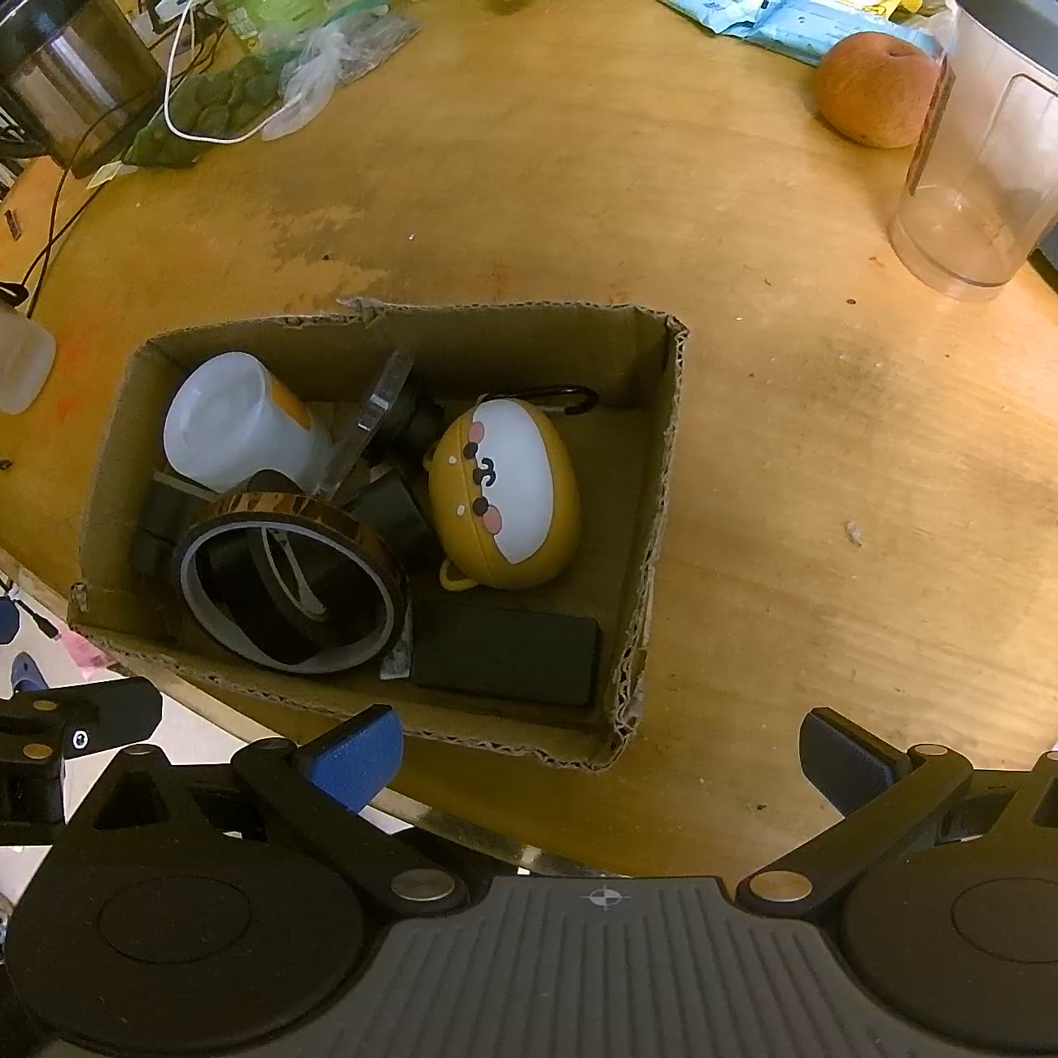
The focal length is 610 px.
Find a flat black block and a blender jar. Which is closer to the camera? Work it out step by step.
Flat black block: pixel (504, 654), depth: about 21.9 cm
Blender jar: pixel (1011, 155), depth: about 15.8 cm
Comparison: 15.8 < 21.9
Answer: blender jar
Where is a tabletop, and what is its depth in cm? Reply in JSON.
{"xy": [896, 489], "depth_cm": 23.7}
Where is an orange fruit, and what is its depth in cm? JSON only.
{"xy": [875, 93], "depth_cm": 23.6}
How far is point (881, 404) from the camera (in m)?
0.245
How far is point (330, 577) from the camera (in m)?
0.193
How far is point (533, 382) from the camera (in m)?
0.230
